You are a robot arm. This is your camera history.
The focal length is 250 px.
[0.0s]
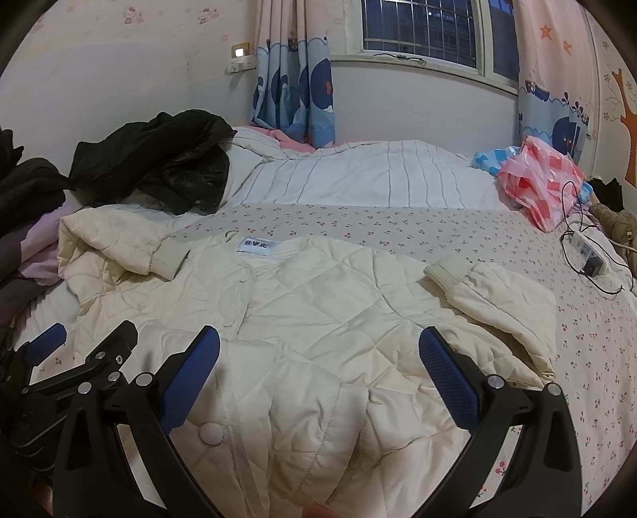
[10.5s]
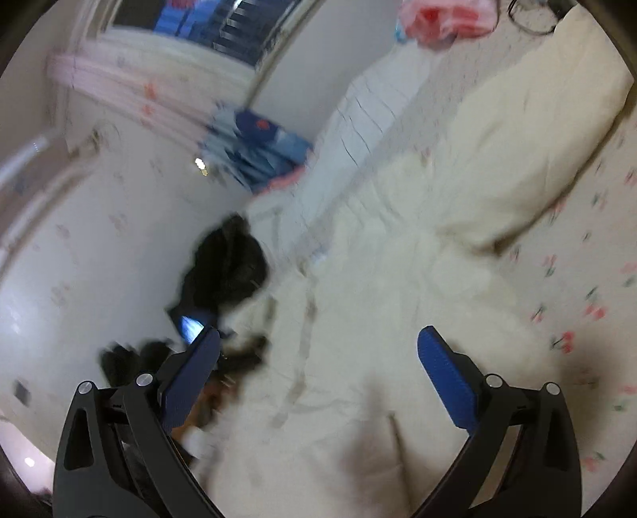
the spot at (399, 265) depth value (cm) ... 24.7
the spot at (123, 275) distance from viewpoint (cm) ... 95.8
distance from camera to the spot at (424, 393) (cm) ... 14.4
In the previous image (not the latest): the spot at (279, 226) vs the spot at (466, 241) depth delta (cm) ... 8.7
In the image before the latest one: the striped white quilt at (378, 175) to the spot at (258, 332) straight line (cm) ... 57.2
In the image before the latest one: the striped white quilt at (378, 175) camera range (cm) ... 67.3
